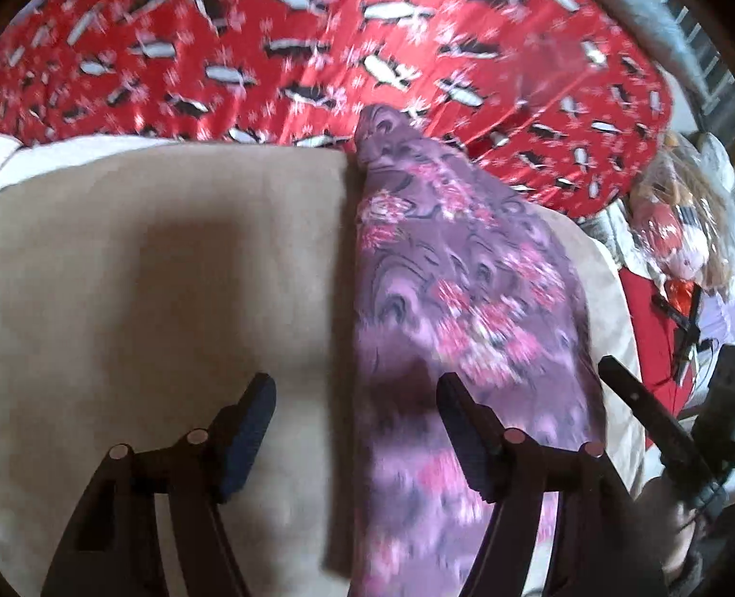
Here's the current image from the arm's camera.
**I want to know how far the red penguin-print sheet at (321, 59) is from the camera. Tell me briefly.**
It's about 0.199 meters away.

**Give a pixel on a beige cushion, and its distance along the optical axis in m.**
(177, 274), 0.117 meters

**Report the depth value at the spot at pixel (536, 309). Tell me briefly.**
It's 0.164 meters away.

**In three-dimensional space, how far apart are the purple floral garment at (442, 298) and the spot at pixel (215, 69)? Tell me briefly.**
Around 0.283 meters.

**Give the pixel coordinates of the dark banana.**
This image doesn't seem to have a dark banana in it.

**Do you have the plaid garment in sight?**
no

